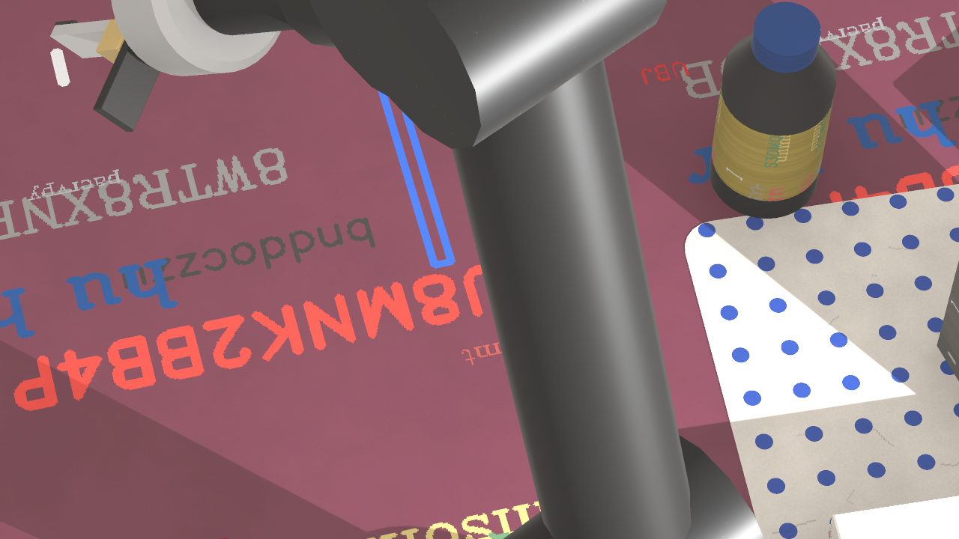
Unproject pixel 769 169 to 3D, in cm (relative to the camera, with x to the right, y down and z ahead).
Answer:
(13.4, -4.6, 158.8)

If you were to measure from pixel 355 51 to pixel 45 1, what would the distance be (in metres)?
0.400

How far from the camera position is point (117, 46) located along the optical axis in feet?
4.730

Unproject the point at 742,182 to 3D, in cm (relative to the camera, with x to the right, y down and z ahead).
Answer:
(12.2, -4.1, 160.3)

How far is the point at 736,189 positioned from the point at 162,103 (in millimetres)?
278

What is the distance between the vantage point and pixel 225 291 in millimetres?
1594

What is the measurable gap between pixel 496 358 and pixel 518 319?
35.0 centimetres

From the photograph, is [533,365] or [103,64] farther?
[103,64]

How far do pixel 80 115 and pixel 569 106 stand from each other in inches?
21.05

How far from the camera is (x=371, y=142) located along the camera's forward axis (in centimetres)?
164.1

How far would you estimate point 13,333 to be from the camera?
1.579 meters

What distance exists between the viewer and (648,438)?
1.273 m

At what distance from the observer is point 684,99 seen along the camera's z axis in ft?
5.443

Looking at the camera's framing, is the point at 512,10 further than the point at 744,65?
No

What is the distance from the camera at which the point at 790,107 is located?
5.092 ft

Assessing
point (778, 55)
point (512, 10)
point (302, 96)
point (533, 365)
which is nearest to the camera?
point (512, 10)

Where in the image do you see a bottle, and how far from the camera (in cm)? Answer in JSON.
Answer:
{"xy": [773, 114], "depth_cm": 155.4}

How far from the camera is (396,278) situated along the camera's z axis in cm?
160.0
